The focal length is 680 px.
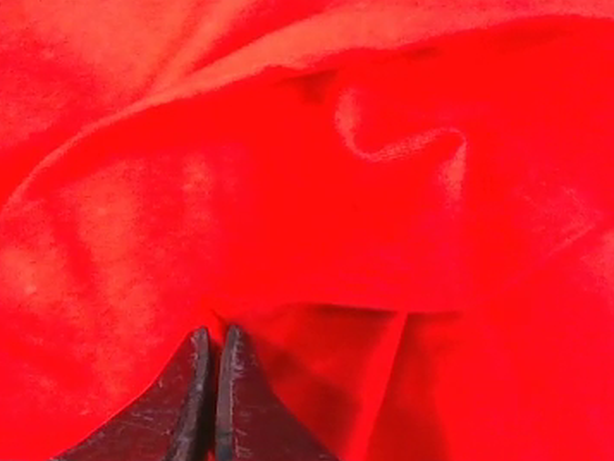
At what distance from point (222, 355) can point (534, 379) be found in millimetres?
79

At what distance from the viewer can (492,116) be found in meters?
0.144

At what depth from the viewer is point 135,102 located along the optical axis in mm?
136

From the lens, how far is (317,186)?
14.8cm

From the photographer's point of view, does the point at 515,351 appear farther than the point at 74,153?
Yes

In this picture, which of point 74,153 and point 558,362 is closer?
point 74,153

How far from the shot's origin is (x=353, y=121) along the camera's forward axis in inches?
5.59

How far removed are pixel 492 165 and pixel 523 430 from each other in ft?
0.208

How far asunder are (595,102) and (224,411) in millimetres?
97

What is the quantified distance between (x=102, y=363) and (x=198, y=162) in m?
0.050

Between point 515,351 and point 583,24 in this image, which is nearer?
point 583,24

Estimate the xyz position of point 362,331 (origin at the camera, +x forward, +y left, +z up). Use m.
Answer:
(0.148, -0.012, -0.022)

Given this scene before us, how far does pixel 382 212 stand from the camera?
0.139 metres

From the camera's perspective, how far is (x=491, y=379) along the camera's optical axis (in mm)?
158

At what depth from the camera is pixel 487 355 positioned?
15.9 centimetres

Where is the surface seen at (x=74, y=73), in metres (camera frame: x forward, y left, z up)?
(0.149, 0.052, 0.035)

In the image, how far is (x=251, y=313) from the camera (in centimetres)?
14.8

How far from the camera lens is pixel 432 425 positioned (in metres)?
0.155

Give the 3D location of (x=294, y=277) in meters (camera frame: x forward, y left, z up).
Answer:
(0.145, 0.003, -0.010)

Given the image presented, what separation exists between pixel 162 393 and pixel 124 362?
0.048 meters

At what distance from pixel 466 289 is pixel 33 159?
0.098 meters
